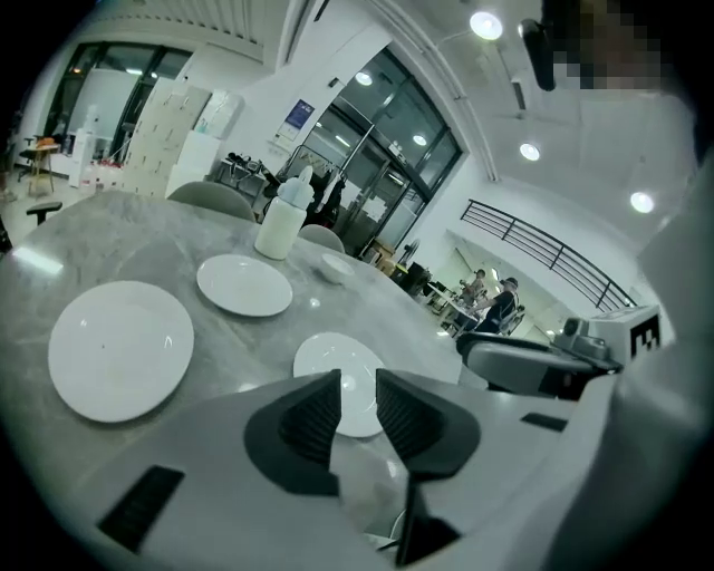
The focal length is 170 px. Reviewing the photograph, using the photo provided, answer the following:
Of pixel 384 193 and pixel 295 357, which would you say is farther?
pixel 384 193

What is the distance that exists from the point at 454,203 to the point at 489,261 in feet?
6.883

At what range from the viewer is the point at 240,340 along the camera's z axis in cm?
16.9

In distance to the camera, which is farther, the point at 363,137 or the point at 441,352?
the point at 363,137

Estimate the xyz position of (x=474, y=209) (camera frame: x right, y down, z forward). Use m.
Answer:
(3.752, -2.496, 4.444)

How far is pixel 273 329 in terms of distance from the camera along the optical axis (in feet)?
0.702

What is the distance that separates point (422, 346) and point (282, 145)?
10.450ft

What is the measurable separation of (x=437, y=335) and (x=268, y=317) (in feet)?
2.010

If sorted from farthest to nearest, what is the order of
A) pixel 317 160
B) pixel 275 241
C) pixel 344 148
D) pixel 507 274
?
pixel 507 274
pixel 344 148
pixel 317 160
pixel 275 241

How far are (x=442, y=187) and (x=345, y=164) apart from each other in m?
2.879

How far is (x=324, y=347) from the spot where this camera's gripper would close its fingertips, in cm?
13.5

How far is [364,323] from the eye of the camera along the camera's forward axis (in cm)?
36.9

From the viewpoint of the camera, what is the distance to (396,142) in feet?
9.899

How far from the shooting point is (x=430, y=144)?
10.989 ft

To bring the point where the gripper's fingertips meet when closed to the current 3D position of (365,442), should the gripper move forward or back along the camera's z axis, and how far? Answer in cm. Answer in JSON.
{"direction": "forward", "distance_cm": 3.6}

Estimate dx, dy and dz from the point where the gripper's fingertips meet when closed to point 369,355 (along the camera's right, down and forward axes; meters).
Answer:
(0.013, 0.061, 0.159)

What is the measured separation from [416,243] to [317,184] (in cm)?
328.4

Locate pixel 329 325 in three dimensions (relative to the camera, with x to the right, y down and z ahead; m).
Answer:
(-0.049, 0.069, 0.296)

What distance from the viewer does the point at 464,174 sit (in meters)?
3.853

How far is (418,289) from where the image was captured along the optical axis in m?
4.619

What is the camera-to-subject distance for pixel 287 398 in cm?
6.6

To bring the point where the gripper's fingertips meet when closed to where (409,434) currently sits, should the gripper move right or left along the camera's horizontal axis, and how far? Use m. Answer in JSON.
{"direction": "right", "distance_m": 0.017}

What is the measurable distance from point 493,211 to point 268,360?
6.146 m

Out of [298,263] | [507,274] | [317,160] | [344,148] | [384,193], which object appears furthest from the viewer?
[507,274]

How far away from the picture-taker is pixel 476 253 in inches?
189.29

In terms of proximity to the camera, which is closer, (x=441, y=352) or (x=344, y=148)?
(x=441, y=352)

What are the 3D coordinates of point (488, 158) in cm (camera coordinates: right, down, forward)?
(386.5, -379.3, 347.4)
